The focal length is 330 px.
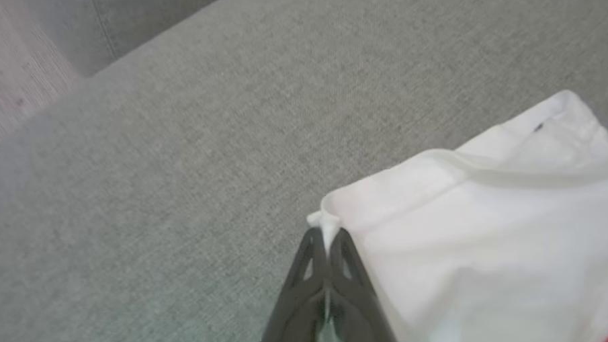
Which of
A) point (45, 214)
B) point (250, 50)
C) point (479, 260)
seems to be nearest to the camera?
point (479, 260)

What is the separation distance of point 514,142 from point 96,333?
0.162m

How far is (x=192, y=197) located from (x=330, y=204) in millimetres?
50

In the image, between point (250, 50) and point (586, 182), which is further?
point (250, 50)

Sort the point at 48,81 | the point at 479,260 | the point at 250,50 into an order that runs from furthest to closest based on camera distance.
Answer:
the point at 48,81, the point at 250,50, the point at 479,260

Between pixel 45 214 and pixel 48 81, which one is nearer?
pixel 45 214

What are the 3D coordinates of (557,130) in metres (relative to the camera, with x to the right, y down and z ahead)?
(0.097, -0.016, 0.120)

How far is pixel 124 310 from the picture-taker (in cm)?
10.7

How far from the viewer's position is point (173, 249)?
0.114 meters

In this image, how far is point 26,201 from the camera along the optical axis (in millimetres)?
125

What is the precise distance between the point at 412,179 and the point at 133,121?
110 mm

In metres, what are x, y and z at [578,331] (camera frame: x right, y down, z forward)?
(0.084, 0.049, 0.088)

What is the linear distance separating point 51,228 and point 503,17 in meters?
0.201

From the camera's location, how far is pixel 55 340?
10.5 cm

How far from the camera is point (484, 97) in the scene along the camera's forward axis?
5.09 inches

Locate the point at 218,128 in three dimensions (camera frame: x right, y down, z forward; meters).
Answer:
(-0.033, -0.016, 0.131)

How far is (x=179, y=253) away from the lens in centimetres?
11.3

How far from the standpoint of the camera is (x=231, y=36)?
15.0 cm

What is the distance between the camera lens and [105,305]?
0.108m

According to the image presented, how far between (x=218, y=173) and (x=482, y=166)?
9.6 cm

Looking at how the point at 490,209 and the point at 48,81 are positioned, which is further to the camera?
the point at 48,81

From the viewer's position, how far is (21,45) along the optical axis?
1.973 feet

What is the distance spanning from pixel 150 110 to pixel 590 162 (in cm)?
16.9
